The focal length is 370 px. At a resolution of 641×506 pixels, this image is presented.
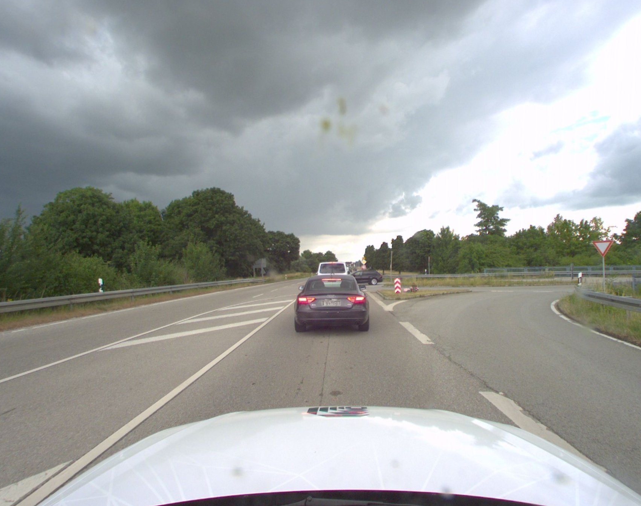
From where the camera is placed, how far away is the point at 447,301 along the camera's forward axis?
52.5 ft

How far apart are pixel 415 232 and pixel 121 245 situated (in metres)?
51.9

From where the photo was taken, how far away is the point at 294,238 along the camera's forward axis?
79.9 meters

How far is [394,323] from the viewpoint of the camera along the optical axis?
10.1m

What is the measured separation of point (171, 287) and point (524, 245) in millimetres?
60149

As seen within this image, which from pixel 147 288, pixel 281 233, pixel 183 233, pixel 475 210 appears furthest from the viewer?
pixel 281 233

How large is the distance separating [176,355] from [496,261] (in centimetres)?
4188

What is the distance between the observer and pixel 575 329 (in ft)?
28.1

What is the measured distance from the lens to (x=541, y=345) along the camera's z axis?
6.81m

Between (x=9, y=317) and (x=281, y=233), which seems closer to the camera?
(x=9, y=317)

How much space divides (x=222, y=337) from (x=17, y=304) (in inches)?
293

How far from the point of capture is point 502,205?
47.0 metres

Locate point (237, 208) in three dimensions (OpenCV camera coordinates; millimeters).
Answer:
(-10972, -5824, 49641)

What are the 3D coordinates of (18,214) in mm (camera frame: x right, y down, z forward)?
(-10629, -1310, 13369)

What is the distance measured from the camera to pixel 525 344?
6.96 m

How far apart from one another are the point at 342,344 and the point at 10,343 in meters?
7.45

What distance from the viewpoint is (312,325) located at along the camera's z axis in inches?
329

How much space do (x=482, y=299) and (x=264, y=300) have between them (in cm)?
1088

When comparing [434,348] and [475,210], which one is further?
[475,210]

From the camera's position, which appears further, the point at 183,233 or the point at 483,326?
the point at 183,233

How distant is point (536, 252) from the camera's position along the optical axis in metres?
55.1

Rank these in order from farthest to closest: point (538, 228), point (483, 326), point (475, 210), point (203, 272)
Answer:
point (538, 228)
point (475, 210)
point (203, 272)
point (483, 326)

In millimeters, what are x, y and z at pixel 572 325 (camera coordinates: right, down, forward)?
(6514, 1849, 9151)
